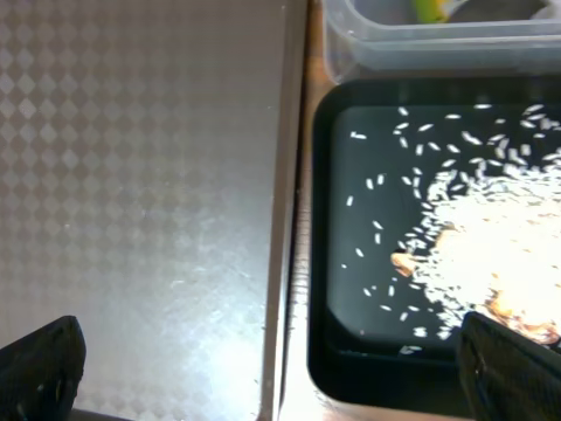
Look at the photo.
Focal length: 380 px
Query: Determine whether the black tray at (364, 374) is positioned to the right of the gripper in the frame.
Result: yep
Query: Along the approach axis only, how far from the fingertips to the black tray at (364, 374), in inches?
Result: 4.4 inches
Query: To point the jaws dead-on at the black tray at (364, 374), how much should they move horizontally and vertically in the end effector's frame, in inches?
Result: right 2.6 inches and down 5.3 inches
